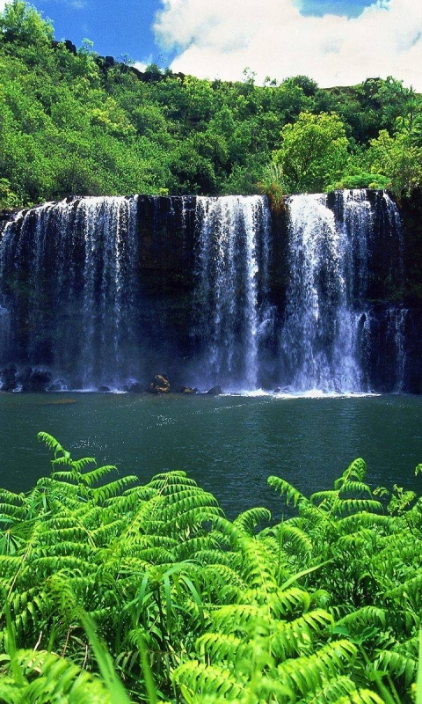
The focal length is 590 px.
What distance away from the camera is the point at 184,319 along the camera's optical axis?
90.5ft

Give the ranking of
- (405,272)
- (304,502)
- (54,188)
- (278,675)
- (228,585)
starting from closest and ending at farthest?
(278,675) → (228,585) → (304,502) → (405,272) → (54,188)

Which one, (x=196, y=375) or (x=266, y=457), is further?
(x=196, y=375)

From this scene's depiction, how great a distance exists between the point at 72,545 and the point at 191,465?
7.75 meters

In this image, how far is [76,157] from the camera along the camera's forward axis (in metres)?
37.3

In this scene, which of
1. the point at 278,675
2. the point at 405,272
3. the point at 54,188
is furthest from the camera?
the point at 54,188

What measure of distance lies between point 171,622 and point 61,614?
1.91ft

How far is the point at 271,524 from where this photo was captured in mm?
7781

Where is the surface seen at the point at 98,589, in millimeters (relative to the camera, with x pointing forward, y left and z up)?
(3248, 622, -1305)

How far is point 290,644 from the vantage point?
2061mm

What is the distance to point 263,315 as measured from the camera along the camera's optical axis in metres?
26.7

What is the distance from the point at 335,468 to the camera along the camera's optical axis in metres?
10.8

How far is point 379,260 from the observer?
26.1 metres

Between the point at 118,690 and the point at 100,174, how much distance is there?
1610 inches

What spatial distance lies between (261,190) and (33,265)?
39.4 ft

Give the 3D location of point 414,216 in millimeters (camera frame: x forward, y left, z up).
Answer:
(25859, -8922, 5955)

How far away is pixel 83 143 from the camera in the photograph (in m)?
41.2

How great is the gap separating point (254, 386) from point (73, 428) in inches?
484

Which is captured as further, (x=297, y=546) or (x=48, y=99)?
(x=48, y=99)

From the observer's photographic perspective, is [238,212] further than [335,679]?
Yes

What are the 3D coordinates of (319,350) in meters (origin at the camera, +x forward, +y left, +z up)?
(25.80, -4.75, 0.06)

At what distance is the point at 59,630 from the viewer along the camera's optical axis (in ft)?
9.82

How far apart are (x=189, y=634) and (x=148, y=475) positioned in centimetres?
735
